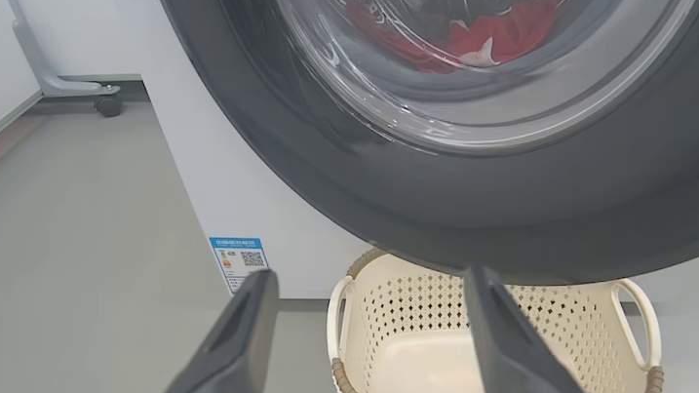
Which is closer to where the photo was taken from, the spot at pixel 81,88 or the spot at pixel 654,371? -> the spot at pixel 654,371
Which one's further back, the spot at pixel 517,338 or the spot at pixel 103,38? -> the spot at pixel 103,38
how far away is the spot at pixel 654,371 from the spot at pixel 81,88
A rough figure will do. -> 1248 mm
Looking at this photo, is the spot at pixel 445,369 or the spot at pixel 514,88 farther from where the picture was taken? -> the spot at pixel 445,369
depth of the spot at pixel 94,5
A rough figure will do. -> 1045 mm
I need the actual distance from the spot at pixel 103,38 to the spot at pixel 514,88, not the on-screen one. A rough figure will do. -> 976 mm
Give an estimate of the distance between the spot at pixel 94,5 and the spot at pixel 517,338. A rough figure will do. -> 1197 mm
